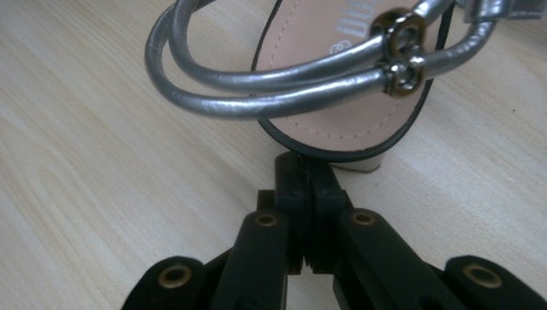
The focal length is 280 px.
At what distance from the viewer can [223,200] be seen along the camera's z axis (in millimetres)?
136

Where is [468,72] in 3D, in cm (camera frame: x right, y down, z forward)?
(8.7, -3.6, 12.4)

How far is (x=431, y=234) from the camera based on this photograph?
0.12 meters

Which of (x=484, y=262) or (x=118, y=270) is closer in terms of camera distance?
(x=484, y=262)

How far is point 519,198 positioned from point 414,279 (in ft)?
0.32

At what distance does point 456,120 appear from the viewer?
4.81 inches

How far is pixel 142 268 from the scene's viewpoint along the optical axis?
13.8cm

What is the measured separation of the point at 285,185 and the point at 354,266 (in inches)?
1.18

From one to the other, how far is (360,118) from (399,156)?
51 mm

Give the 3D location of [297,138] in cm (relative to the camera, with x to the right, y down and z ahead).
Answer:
(0.8, -0.5, 8.8)

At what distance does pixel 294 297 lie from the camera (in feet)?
0.41

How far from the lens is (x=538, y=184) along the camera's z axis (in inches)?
4.44

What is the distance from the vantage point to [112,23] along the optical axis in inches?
6.47

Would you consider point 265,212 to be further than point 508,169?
No

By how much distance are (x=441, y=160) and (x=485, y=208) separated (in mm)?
25

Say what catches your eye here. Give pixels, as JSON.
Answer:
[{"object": "sandal", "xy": [336, 97]}, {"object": "looped ankle straps", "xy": [258, 83]}]

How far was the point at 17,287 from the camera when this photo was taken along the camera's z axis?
149mm

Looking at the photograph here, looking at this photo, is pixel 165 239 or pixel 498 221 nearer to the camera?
pixel 498 221
